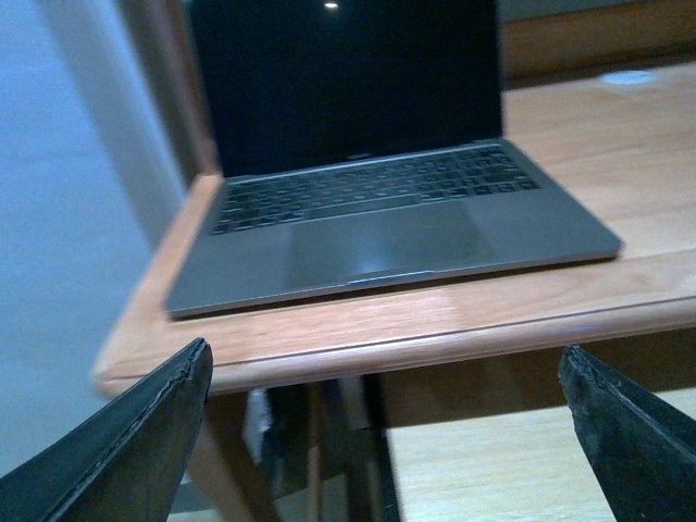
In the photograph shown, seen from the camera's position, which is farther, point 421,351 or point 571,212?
point 571,212

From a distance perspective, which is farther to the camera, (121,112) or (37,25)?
(121,112)

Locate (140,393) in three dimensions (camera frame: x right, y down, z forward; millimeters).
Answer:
(-37, 23, 77)

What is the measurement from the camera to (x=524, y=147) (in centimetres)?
45.1

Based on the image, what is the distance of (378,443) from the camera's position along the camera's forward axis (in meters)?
0.28

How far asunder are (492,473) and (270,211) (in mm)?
264

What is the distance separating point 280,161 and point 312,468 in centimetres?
64.0

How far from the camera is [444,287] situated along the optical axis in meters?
0.28

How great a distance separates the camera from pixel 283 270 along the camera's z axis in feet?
0.99

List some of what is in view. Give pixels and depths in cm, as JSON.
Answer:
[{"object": "laptop", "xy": [381, 218], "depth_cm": 34.6}]

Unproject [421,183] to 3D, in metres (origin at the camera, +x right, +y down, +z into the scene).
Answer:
(0.066, -0.075, 0.390)

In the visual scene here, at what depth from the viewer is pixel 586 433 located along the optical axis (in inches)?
3.57

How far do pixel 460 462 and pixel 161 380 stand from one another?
0.764ft

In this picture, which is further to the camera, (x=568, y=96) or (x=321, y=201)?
(x=568, y=96)

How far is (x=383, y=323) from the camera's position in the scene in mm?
260

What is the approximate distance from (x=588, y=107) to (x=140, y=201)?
1.853 ft

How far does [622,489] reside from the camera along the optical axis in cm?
8.1

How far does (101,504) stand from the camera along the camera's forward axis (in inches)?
2.48
